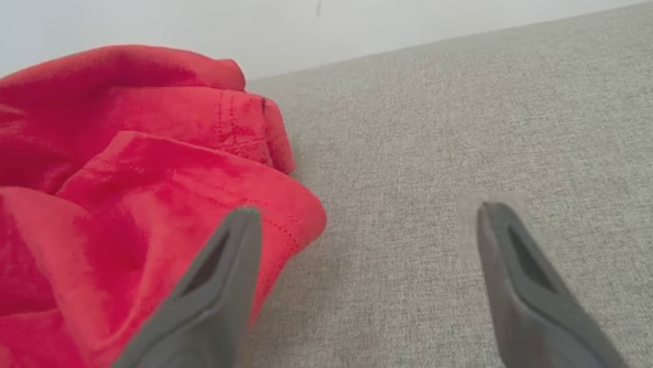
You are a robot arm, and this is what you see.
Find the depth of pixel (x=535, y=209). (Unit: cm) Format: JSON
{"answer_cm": 20.9}

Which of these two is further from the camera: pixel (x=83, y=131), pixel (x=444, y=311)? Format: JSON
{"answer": "pixel (x=83, y=131)"}

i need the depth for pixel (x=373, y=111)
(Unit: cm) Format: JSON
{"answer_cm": 31.7}

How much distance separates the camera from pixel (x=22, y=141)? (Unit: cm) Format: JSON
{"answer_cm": 23.4}

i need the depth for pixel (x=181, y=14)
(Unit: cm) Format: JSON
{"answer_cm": 60.4}

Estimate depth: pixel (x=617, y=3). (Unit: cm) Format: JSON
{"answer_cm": 52.0}

